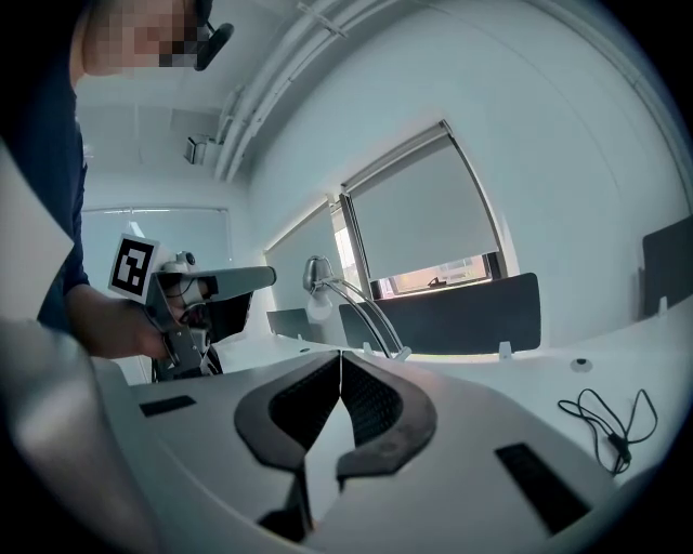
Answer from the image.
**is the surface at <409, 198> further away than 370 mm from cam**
yes

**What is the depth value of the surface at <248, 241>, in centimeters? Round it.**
190 cm

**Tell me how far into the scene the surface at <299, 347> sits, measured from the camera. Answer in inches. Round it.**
41 in

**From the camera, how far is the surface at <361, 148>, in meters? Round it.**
0.78 m

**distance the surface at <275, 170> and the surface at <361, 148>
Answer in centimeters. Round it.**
108 cm

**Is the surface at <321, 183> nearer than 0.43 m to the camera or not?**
no

